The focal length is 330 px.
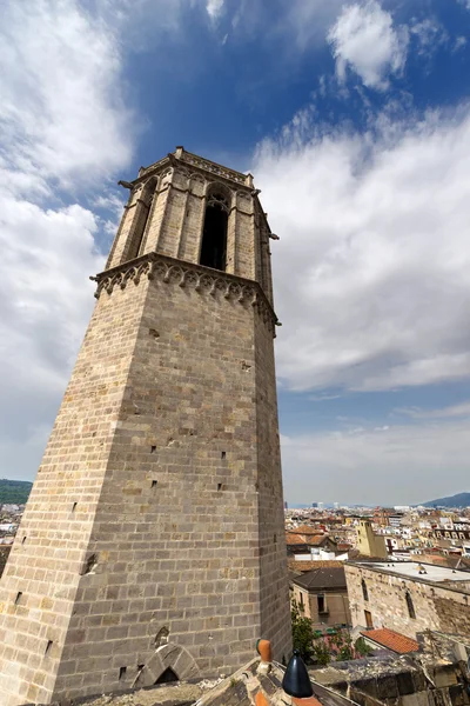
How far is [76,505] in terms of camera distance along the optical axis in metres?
6.32

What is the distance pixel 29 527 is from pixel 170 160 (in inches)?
450

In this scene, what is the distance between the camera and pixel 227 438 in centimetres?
772

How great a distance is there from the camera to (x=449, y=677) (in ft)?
15.6

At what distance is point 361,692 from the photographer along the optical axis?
13.2ft

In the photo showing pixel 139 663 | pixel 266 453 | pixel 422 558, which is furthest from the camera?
pixel 422 558

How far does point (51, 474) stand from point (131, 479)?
2.12m

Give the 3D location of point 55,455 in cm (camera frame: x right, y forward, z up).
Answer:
(-401, 738, -230)

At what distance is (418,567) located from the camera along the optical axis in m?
24.0

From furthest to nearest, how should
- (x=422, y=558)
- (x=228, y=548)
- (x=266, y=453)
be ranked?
(x=422, y=558), (x=266, y=453), (x=228, y=548)

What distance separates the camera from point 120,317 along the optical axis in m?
8.70

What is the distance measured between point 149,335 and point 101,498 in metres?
3.70

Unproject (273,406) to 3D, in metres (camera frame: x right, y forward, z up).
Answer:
(1.17, 10.15, -1.64)

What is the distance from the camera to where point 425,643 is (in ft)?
18.6

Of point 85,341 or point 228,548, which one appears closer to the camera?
point 228,548

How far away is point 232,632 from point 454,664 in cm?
355

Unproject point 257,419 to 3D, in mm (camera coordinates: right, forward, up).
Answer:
(584, 8406, -1692)

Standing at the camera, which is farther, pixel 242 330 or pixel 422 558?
pixel 422 558

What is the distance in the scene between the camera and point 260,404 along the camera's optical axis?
348 inches

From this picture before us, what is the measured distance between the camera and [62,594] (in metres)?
5.56

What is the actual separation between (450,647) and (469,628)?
1290cm

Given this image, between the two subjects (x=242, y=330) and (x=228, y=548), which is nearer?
(x=228, y=548)

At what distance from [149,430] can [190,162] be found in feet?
32.9
